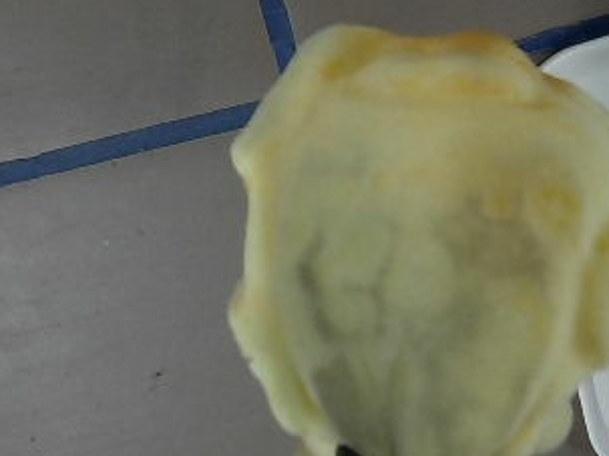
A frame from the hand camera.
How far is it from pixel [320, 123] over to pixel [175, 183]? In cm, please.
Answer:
25.2 centimetres
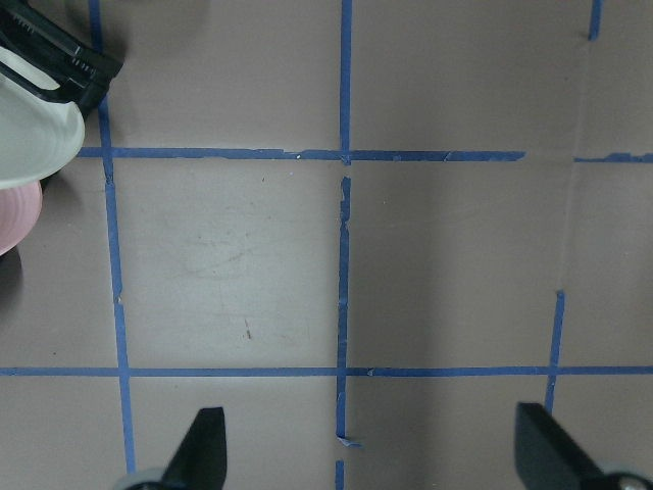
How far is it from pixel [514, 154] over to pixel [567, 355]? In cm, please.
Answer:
23.5 centimetres
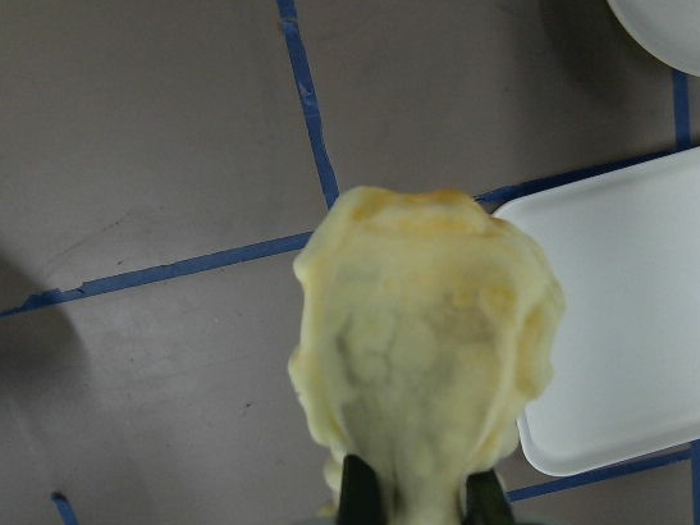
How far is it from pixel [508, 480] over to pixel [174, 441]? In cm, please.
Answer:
25.4 centimetres
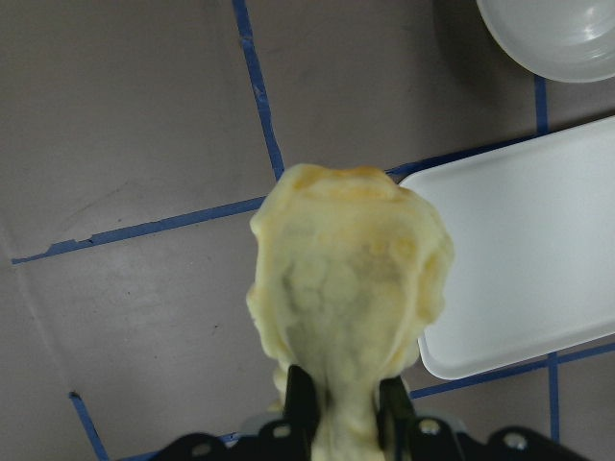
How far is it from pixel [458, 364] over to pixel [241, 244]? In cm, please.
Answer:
25.4 centimetres
